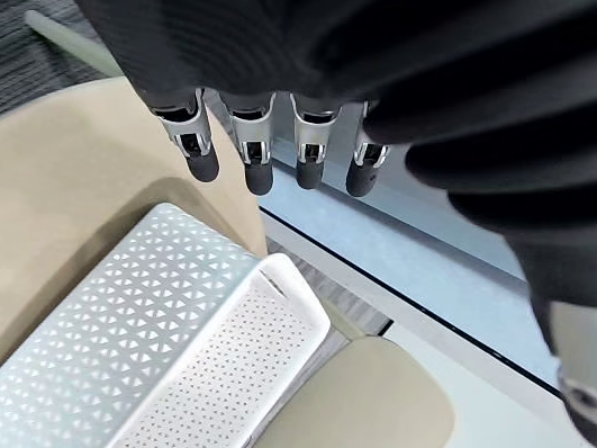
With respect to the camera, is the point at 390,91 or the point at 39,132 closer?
the point at 390,91

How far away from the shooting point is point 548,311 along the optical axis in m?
0.068

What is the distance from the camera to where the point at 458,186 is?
2.71 inches

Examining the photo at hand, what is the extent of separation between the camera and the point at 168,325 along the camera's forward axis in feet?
0.748

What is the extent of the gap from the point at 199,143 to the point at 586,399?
140 mm

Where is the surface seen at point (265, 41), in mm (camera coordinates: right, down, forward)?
(-6, -34, 64)

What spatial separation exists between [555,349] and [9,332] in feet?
1.044

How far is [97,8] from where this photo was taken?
6.6 centimetres

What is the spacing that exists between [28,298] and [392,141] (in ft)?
0.920

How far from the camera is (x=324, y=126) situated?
139mm

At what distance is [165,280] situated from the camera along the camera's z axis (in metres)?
0.245

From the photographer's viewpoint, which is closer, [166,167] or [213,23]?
[213,23]

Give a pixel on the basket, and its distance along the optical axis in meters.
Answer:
(177, 339), 0.221 meters

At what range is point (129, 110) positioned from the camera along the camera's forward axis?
0.763 ft

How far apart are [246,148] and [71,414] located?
206mm

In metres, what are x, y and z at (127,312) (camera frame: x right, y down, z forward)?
(-0.117, 0.061, 0.243)

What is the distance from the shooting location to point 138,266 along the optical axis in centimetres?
25.9

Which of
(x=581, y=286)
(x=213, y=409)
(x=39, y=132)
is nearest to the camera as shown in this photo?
(x=581, y=286)
